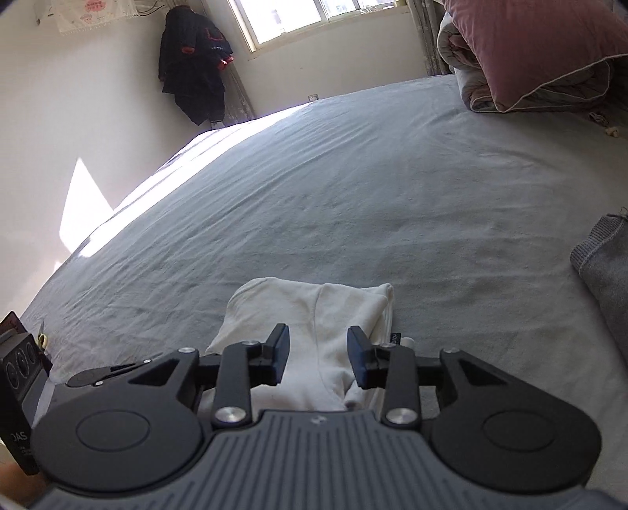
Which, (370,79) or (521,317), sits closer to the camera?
(521,317)

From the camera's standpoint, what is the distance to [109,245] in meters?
0.785

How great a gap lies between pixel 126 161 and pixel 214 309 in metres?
2.021

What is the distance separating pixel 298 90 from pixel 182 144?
1.091 m

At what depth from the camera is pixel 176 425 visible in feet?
0.160

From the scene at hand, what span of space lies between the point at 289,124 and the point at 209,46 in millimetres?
1592

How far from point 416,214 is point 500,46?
0.425 metres

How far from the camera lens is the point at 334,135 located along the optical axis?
29.44 inches

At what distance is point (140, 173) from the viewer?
1.844 meters

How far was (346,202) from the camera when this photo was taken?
0.451 meters

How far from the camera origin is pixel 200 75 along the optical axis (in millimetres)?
1861

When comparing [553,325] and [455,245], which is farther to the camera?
[455,245]

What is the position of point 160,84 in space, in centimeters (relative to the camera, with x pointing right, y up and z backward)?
(-134.0, 150.6, -190.9)

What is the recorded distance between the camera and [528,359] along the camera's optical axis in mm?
181

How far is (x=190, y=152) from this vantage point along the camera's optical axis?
1364 mm

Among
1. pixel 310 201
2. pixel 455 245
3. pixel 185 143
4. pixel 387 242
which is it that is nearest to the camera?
pixel 455 245

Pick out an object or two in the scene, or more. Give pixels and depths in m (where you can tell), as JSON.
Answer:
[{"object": "dark jacket", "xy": [194, 59], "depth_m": 1.784}, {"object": "window", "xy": [314, 15]}, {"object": "bed", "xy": [353, 177], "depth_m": 0.509}, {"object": "cloth", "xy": [309, 309], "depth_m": 0.226}, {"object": "grey garment", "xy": [603, 271]}]

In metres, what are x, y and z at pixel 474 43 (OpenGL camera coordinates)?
(0.341, 0.467, -0.428)
